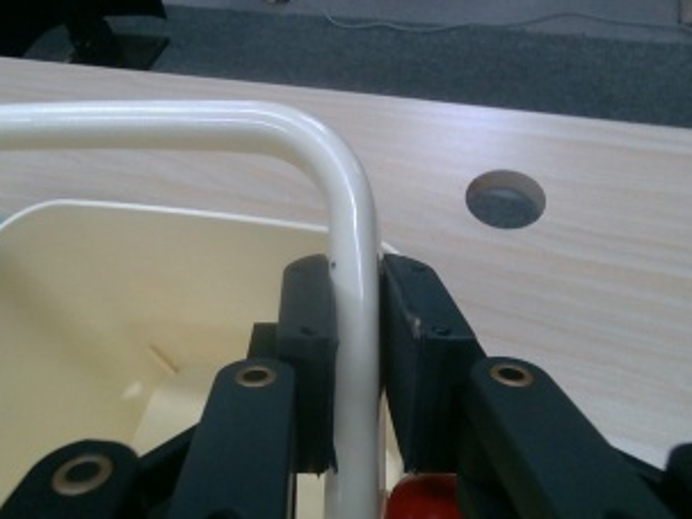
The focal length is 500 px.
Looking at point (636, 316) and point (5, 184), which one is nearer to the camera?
point (636, 316)

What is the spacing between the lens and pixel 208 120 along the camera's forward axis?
0.317 feet

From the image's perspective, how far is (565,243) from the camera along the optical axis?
0.312 meters

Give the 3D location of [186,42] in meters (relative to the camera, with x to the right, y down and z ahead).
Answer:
(-0.513, -0.694, 1.551)

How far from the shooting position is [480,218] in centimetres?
33.4

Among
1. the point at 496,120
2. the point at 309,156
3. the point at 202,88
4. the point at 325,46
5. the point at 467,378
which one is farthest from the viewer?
the point at 325,46

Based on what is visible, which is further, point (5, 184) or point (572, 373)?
point (5, 184)

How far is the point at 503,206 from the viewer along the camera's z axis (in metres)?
0.342

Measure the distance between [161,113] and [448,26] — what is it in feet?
5.111

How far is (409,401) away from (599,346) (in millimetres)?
239

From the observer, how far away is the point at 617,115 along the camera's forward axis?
1.233 meters

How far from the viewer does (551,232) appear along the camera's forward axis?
1.040 ft

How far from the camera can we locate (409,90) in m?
1.338

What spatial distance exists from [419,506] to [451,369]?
0.76 inches

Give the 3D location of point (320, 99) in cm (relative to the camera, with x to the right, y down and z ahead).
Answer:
(-2.1, -13.0, 40.5)

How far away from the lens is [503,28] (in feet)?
4.751

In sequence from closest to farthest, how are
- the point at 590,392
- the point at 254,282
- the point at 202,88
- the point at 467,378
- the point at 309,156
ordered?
the point at 467,378 < the point at 309,156 < the point at 254,282 < the point at 590,392 < the point at 202,88

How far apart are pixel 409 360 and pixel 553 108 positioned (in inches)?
52.90

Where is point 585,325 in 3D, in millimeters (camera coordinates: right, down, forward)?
(131, 37, 283)

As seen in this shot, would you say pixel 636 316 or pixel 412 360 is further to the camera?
pixel 636 316

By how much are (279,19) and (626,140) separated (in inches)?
57.34

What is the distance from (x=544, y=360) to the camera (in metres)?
0.274

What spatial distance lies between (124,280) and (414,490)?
0.162 meters
